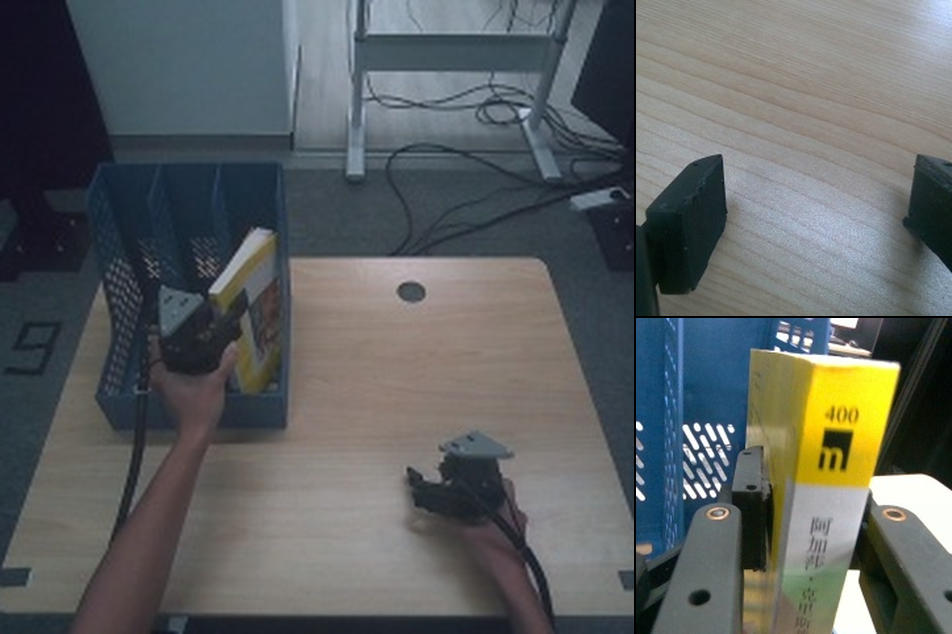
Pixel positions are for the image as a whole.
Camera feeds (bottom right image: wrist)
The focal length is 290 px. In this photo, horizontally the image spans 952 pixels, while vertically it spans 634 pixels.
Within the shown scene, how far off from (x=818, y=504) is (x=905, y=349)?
5.420 ft

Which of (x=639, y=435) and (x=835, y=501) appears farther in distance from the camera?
(x=639, y=435)

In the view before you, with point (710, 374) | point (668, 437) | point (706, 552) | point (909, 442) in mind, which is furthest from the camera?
point (909, 442)

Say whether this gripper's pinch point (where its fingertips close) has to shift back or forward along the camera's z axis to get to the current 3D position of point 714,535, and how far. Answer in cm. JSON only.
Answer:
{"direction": "back", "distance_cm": 4.1}

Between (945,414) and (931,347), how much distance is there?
31.9cm

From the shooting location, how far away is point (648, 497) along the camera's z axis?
0.273m

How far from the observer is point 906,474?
1.647 m

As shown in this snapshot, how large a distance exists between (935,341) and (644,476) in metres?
1.460

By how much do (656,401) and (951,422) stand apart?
1.481 m

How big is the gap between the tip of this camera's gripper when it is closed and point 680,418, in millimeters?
66

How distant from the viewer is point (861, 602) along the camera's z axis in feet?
1.000

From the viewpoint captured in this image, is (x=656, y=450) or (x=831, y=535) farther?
(x=656, y=450)

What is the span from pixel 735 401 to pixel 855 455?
21.4 centimetres

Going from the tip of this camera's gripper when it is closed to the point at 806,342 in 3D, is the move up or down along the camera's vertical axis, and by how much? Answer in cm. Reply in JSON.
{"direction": "up", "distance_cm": 8.2}

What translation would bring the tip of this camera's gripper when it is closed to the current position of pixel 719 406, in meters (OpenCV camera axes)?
(-0.064, -0.058, 0.147)

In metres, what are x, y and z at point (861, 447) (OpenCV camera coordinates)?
(0.015, -0.006, 0.065)

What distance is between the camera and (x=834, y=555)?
7.6 centimetres

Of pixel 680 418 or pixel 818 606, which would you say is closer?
pixel 818 606

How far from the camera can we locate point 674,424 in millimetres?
155

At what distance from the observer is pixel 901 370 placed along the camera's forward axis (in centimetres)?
153.4

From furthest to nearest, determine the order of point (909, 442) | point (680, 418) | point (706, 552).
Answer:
point (909, 442) > point (680, 418) > point (706, 552)

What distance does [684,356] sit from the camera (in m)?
0.222

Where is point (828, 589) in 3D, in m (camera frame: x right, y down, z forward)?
(0.009, 0.031, 0.080)

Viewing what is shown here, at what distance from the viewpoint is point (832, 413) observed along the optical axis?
6.0 centimetres

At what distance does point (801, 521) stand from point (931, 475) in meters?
1.629

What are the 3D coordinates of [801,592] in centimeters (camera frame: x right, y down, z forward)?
(0.2, 3.2, 7.8)

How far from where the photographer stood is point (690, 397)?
0.240 metres
